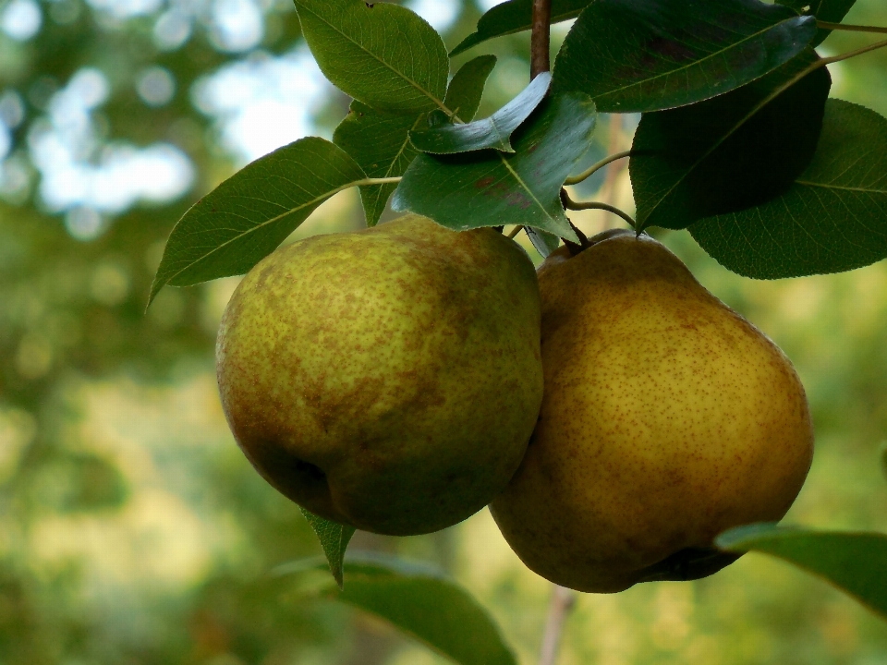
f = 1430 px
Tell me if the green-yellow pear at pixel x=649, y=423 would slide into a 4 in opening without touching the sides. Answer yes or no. Yes
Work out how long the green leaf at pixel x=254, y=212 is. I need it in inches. 2.2 in
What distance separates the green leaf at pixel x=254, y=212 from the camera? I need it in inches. 13.3 in
